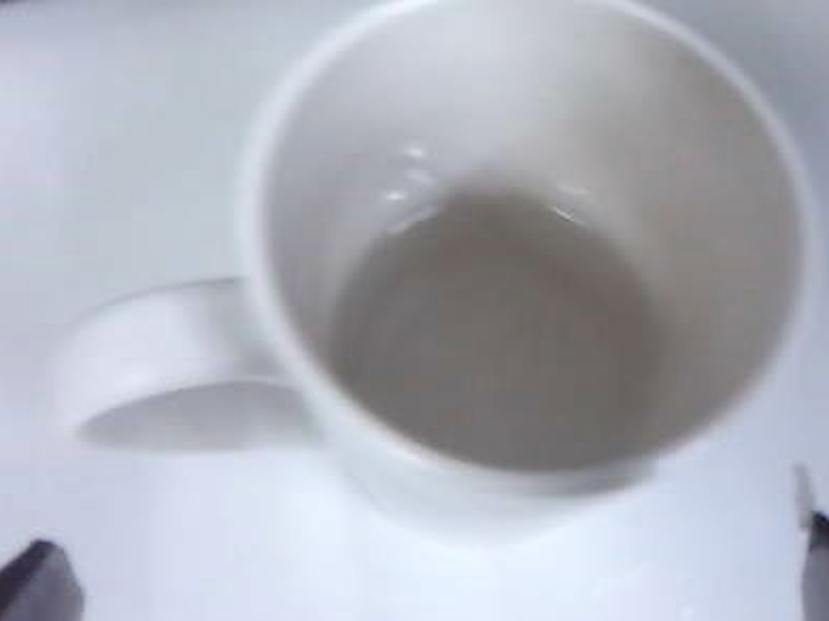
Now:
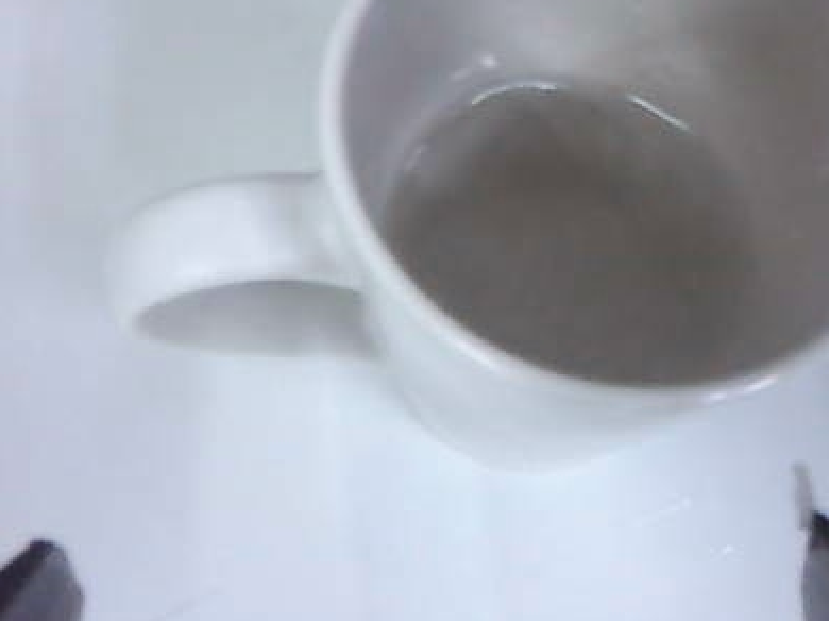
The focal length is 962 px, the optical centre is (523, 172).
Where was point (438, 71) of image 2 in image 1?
[366, 167]
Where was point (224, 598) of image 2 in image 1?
out of view
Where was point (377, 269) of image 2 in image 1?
[300, 376]
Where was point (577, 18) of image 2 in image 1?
[495, 108]
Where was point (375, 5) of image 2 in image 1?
[292, 119]
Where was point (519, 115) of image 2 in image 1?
[452, 199]
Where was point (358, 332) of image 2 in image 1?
[310, 418]
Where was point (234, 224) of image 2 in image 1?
[168, 335]
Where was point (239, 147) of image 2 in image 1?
[185, 241]
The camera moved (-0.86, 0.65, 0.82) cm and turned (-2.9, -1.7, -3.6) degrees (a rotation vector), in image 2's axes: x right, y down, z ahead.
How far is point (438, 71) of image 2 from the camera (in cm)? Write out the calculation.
Match in image 1: (366, 167)
Lens distortion: small
Corrected for the turn = (366, 167) rotated by (2.9, 1.7, 3.6) degrees = (397, 109)
Parallax in x = 397 - 438 = -41 px
Pixels from centre = 397 - 523 = -126 px
Depth = (focal length * move right - pixels from centre * move ahead) / parallax = (962 * (-0.86) - (-126) * 0.82) / (-41) = (-827.32 - (-103.32)) / (-41) = -724 / (-41) = 17.7 cm
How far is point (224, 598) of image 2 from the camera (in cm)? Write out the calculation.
Match in image 1: out of view, so can't triangulate
Estimated depth: about 21.1 cm
